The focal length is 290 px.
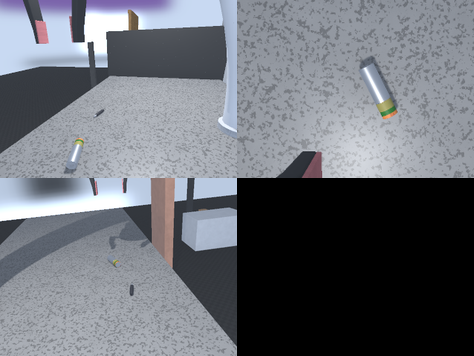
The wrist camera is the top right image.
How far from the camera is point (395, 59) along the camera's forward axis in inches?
14.50

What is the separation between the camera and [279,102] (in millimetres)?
388

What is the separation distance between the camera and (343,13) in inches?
14.42

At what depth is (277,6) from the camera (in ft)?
1.221

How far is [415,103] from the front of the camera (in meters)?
0.373

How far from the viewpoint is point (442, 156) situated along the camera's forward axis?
379mm

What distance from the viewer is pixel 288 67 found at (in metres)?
0.381
